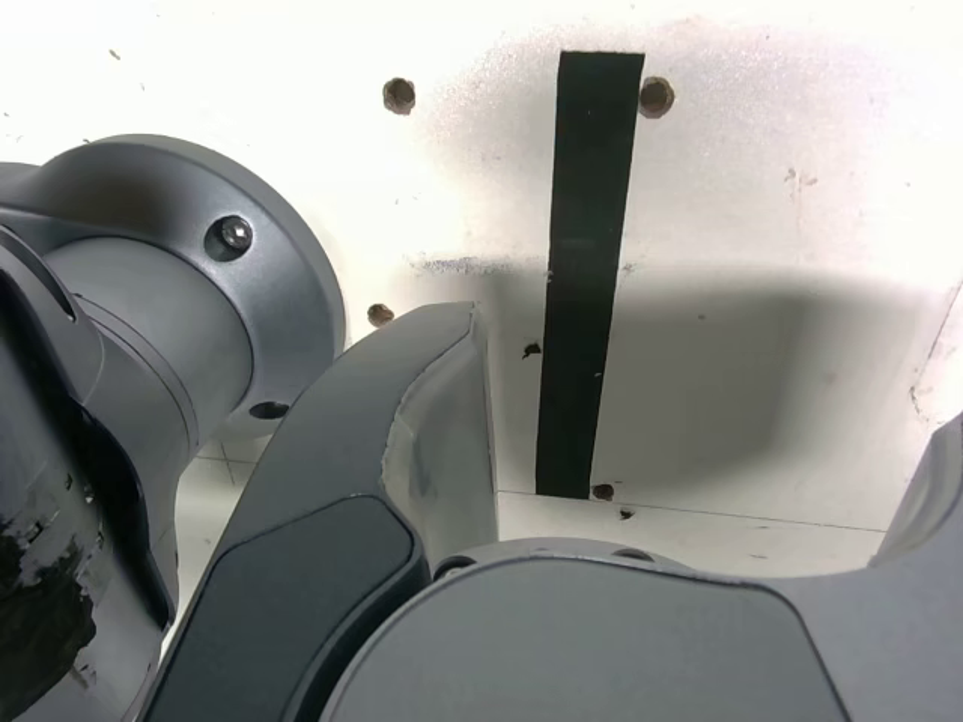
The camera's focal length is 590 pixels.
What does the strip measure across? Measure in cm. Reply in plain English.
Answer: The real width of the strip is roughly 2.0 centimeters.
which is deeper the strip or the base housing
Reply in plain English.
Answer: Checking the strip against the base housing, the farther from the camera turns out to be the strip.
